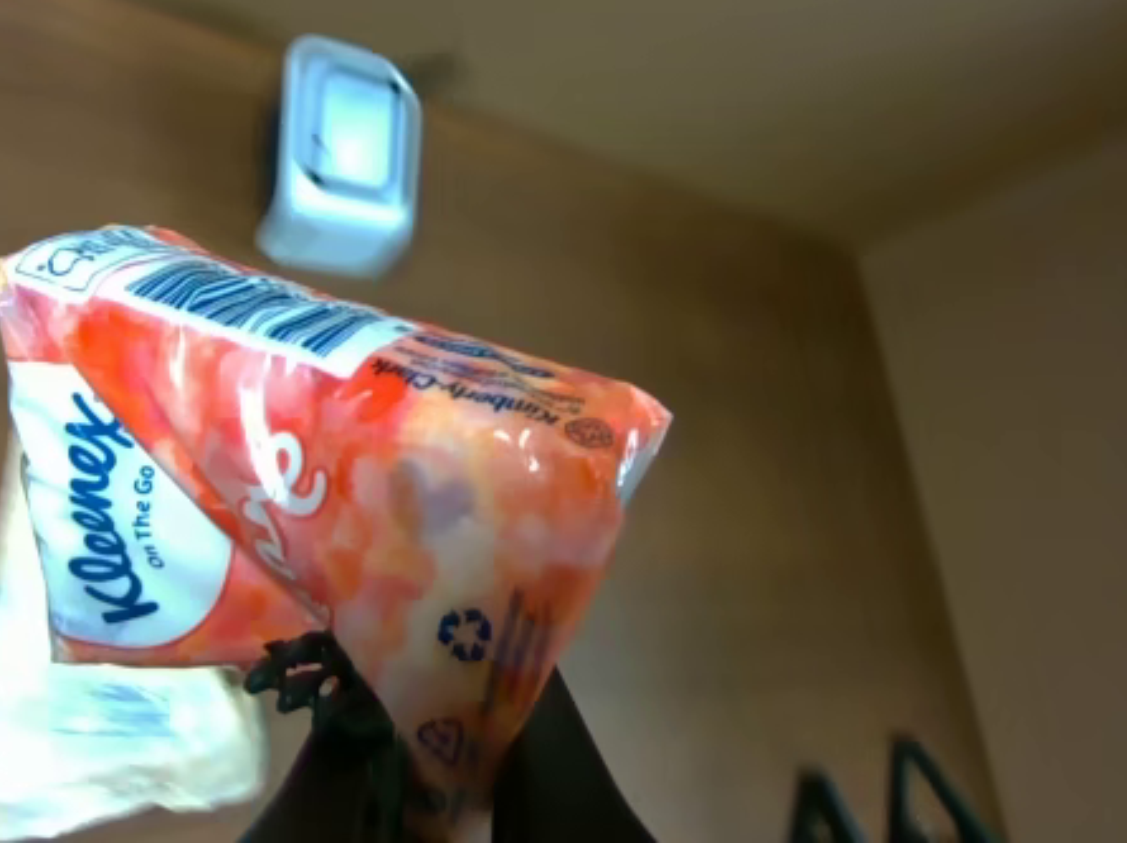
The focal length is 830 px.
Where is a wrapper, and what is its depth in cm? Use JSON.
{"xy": [411, 462], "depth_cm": 6.8}
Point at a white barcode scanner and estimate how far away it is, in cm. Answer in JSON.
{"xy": [338, 224], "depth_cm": 52.2}
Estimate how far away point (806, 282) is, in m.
0.95
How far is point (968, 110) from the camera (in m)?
0.77
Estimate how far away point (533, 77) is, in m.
0.68
